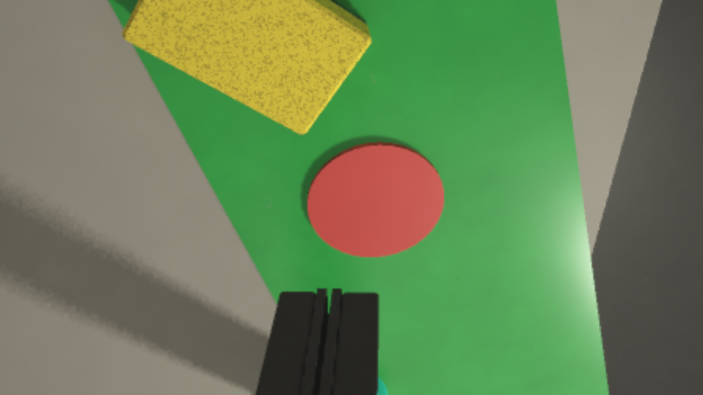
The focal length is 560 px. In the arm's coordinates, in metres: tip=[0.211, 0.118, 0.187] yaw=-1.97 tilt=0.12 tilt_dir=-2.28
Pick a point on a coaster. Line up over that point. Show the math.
Coaster: at (375, 199)
Where the gripper would land: (320, 15)
Gap right in the picture ≈ 0.031 m
Gap up in the picture ≈ -0.131 m
Picture right, in the arm's axes = (cos(yaw), sin(yaw)) = (cos(-1.97), sin(-1.97)) = (-0.389, -0.921)
Picture up, in the arm's axes = (-sin(yaw), cos(yaw)) = (0.921, -0.389)
Move = gap right × picture right + gap up × picture up = 0.031 × (-0.389, -0.921) + (-0.131) × (0.921, -0.389) = (-0.133, 0.022) m
New position = tip + move = (0.211, 0.118) + (-0.133, 0.022) = (0.078, 0.140) m
Distance to move = √((-0.133)² + 0.022²) = 0.135 m
Already lined up (within 0.02 m)? 0.135 ≥ 0.02, so no
